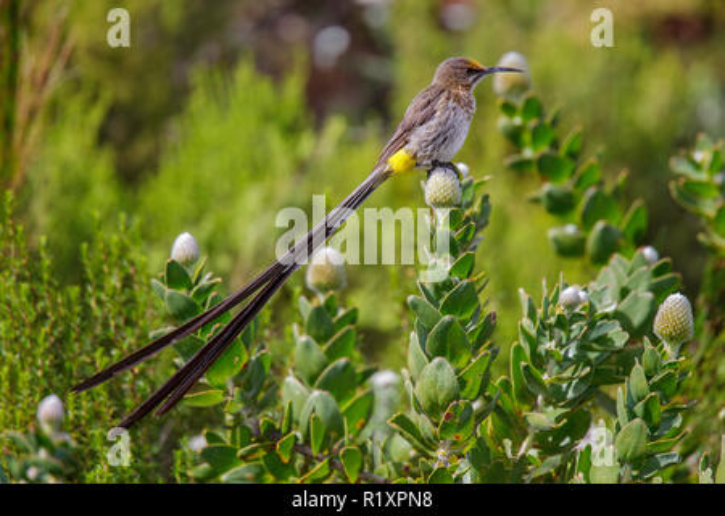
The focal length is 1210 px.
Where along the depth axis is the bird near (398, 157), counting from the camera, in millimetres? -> 938
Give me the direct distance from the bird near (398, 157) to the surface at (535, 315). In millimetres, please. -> 169
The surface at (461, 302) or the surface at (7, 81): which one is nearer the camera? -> surface at (461, 302)
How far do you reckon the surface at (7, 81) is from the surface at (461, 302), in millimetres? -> 685
